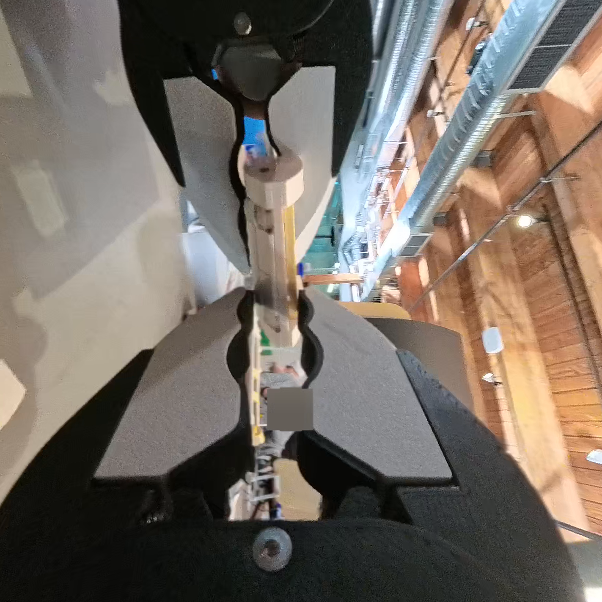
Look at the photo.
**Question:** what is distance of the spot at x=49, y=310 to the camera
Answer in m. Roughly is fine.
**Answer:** 0.14 m

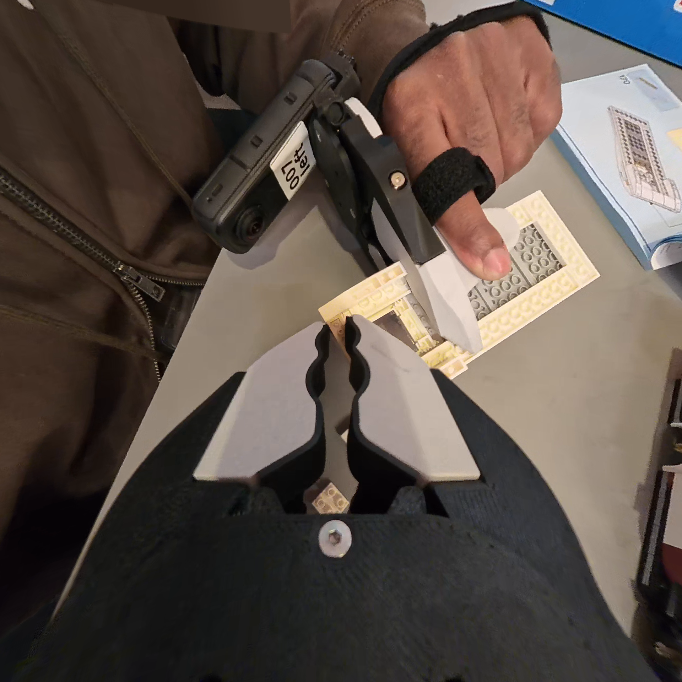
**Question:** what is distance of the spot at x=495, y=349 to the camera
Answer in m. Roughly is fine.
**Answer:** 0.20 m

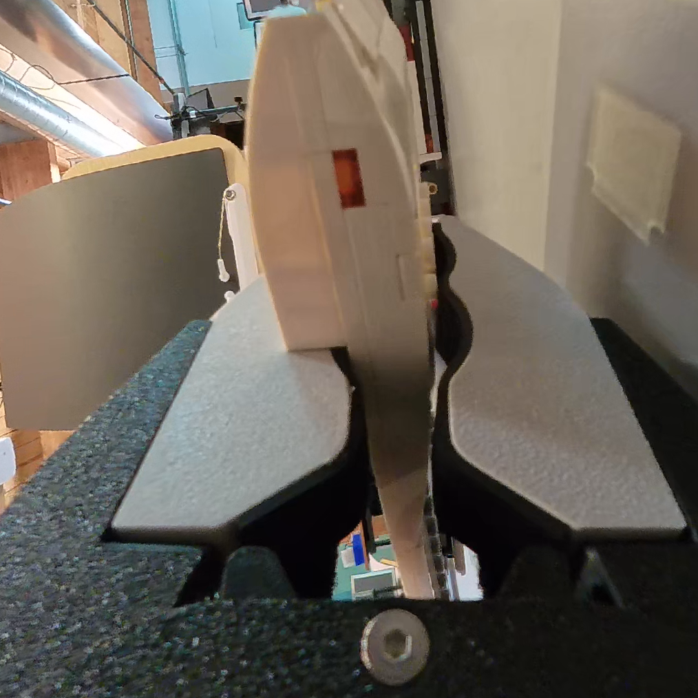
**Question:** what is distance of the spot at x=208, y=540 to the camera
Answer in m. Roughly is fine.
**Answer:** 0.07 m

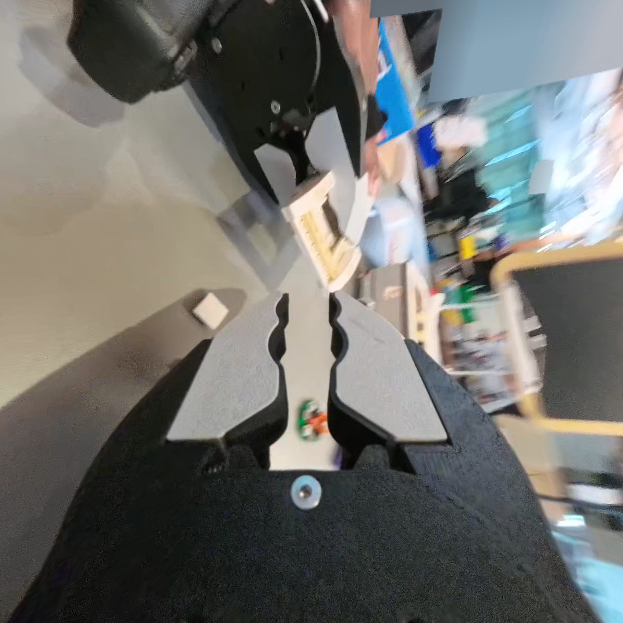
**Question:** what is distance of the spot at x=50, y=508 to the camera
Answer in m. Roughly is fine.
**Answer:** 0.10 m

